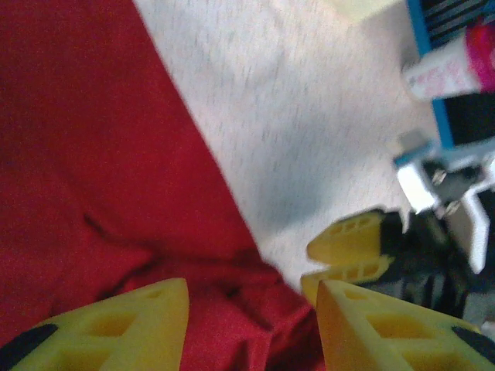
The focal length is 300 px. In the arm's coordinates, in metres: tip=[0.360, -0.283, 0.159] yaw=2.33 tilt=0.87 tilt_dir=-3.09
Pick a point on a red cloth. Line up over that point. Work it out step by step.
Red cloth: at (117, 202)
Where the gripper would land: (134, 262)
Gap right in the image: about -0.012 m
Gap up in the image: about 0.037 m
Image right, in the arm's axes = (cos(yaw), sin(yaw)) = (cos(2.33), sin(2.33)) = (-0.688, 0.725)
Image up, in the arm's axes = (-sin(yaw), cos(yaw)) = (-0.725, -0.688)
Move = gap right * image right + gap up * image up = -0.012 * (-0.688, 0.725) + 0.037 * (-0.725, -0.688) = (-0.019, -0.034) m
Goal = tip + move = (0.360, -0.283) + (-0.019, -0.034) = (0.341, -0.317) m
Length of the move = sqrt((-0.019)^2 + (-0.034)^2) = 0.039 m
Lined up to begin with (within 0.02 m)? 0.039 >= 0.02, so no
